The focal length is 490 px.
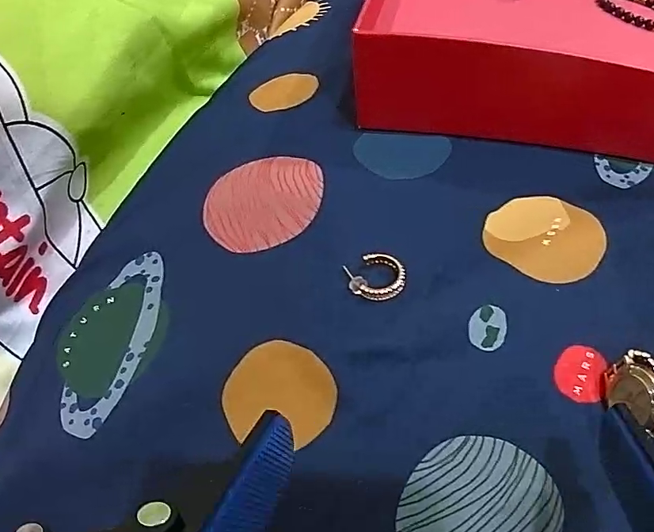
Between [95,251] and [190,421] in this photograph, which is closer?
[190,421]

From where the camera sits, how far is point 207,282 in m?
0.171

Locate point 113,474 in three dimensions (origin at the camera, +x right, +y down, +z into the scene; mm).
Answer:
(-71, 63, 134)

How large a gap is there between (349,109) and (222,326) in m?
0.117

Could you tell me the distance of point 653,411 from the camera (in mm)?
112

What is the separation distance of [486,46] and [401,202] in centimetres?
6.8

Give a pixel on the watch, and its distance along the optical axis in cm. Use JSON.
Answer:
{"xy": [652, 396], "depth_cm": 11.2}

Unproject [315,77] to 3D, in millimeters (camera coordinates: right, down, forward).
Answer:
(-9, -97, 241)

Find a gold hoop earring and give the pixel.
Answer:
[381,279]

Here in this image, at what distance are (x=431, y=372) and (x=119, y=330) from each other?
10.9 cm

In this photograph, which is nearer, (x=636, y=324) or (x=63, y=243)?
(x=636, y=324)

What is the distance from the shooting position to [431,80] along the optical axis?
180mm

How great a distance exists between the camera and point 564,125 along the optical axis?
18.1 cm

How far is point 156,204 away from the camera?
0.201m

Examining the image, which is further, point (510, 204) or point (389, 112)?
point (389, 112)

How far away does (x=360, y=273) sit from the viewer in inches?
6.53

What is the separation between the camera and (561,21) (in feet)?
0.866

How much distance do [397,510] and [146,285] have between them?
0.117 m

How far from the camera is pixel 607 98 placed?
16.4 cm
